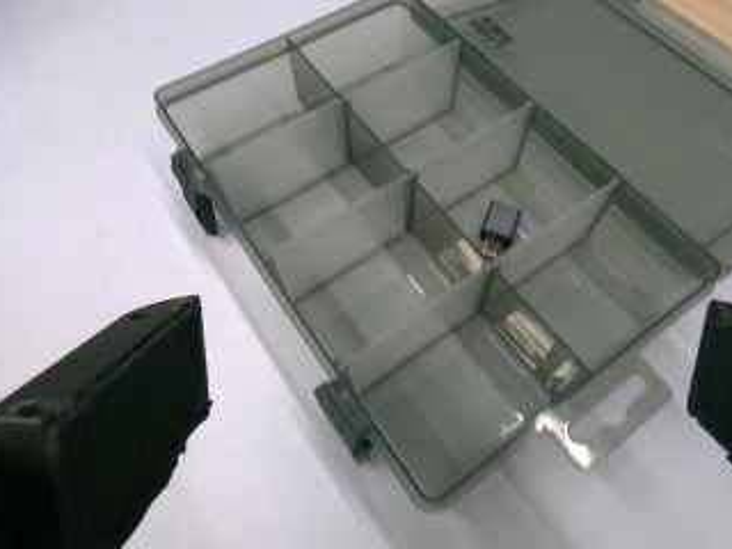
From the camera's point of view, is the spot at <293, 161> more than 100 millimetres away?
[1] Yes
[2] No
1
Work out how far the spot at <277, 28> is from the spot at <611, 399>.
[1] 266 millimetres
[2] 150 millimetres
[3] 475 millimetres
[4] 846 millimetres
1
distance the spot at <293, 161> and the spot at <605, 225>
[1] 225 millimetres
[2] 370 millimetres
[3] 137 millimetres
3
